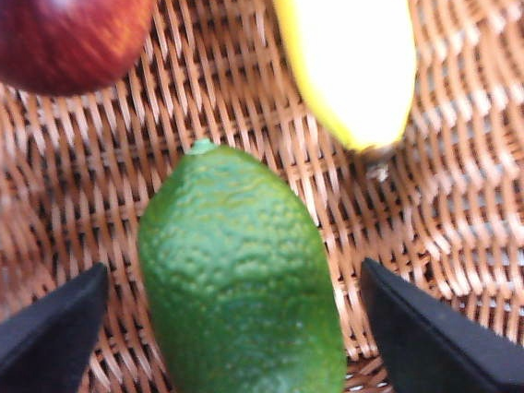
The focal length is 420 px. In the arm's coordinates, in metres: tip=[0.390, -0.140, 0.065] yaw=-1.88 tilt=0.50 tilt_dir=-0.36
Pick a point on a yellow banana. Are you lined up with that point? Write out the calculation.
Yellow banana: pixel (340, 1)
Going straight down, the gripper lands at: (239, 272)
Gap right in the image ~ 0.030 m
Gap up in the image ~ 0.079 m
Image right, in the arm's axes = (cos(yaw), sin(yaw)) = (cos(-1.88), sin(-1.88)) = (-0.304, -0.953)
Image up, in the arm's axes = (-sin(yaw), cos(yaw)) = (0.953, -0.304)
Move = gap right * image right + gap up * image up = 0.030 * (-0.304, -0.953) + 0.079 * (0.953, -0.304) = (0.066, -0.053) m
Goal = tip + move = (0.390, -0.140) + (0.066, -0.053) = (0.456, -0.193) m
Distance to move = sqrt(0.066**2 + (-0.053)**2) = 0.085 m
Lined up (within 0.02 m)? 0.085 >= 0.02, so no
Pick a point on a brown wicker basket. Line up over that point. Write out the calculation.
Brown wicker basket: pixel (47, 181)
Going straight down, the gripper lands at: (239, 272)
Gap right in the image ~ -0.069 m
Gap up in the image ~ 0.031 m
Image right, in the arm's axes = (cos(yaw), sin(yaw)) = (cos(-1.88), sin(-1.88)) = (-0.304, -0.953)
Image up, in the arm's axes = (-sin(yaw), cos(yaw)) = (0.953, -0.304)
Move = gap right * image right + gap up * image up = -0.069 * (-0.304, -0.953) + 0.031 * (0.953, -0.304) = (0.051, 0.056) m
Goal = tip + move = (0.390, -0.140) + (0.051, 0.056) = (0.441, -0.084) m
Distance to move = sqrt(0.051**2 + 0.056**2) = 0.076 m
Lined up already (within 0.02 m)? 0.076 >= 0.02, so no
